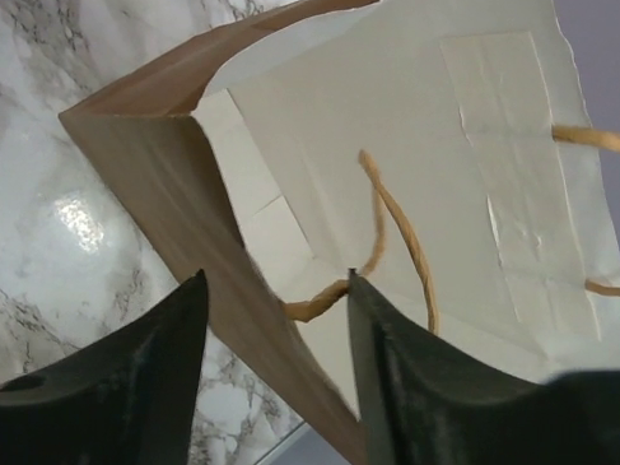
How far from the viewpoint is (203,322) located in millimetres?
139

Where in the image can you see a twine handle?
(406, 228)

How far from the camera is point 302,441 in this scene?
1.627 ft

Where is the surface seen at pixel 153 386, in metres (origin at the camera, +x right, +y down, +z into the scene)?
(-0.029, 0.029, 0.092)

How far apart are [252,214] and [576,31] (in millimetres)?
258

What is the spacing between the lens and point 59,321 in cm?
34.5

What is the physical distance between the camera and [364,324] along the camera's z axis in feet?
0.369

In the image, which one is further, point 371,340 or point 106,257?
point 106,257

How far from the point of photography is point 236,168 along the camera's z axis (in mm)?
393

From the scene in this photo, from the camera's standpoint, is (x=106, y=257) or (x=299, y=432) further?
(x=299, y=432)

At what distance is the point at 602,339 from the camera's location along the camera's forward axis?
0.227m

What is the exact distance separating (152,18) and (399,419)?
33.8 cm

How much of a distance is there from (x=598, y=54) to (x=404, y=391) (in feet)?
1.006

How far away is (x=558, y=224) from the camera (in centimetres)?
19.8

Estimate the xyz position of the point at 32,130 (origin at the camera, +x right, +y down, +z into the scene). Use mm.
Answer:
(-178, -65, 313)

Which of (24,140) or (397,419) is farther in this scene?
(24,140)

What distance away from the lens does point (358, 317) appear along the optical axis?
12.4 centimetres

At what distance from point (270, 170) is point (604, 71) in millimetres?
241
